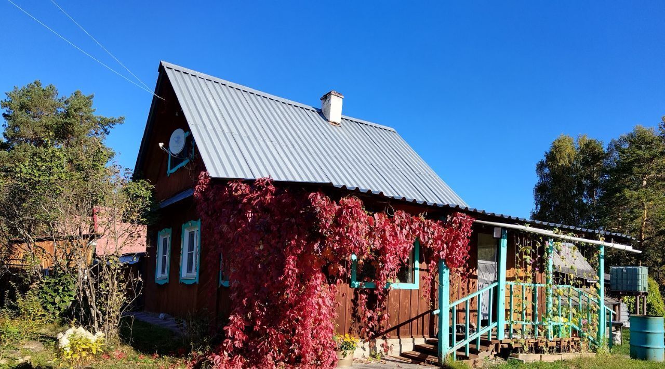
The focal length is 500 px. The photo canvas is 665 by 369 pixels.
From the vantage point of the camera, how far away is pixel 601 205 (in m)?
28.7

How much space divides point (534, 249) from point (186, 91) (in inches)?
330

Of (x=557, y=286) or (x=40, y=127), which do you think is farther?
(x=40, y=127)

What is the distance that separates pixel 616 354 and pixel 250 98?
9881mm

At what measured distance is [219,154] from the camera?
9062 mm

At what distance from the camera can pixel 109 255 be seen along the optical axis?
8.91 metres

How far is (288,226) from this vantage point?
22.9 feet

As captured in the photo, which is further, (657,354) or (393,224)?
(657,354)

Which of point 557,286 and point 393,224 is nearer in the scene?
point 393,224

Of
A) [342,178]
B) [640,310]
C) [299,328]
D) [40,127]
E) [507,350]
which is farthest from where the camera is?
[40,127]

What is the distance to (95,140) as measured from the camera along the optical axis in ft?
36.9

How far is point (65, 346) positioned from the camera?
6.75 meters

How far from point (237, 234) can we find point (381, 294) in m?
3.24

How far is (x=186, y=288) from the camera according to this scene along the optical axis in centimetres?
1065

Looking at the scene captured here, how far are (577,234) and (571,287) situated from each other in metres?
1.17

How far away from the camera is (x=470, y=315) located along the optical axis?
1052cm

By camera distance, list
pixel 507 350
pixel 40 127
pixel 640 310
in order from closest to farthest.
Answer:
pixel 507 350
pixel 640 310
pixel 40 127

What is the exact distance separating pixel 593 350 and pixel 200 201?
8092mm

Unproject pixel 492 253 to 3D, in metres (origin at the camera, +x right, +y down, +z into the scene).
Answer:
(3.68, 1.58, 11.45)

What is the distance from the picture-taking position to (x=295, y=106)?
13477 mm

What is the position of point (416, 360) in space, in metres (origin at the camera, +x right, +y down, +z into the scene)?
(1.44, 3.00, 8.48)

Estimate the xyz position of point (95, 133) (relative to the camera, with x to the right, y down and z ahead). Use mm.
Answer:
(-14297, -3085, 30031)

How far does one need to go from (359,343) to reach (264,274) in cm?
267
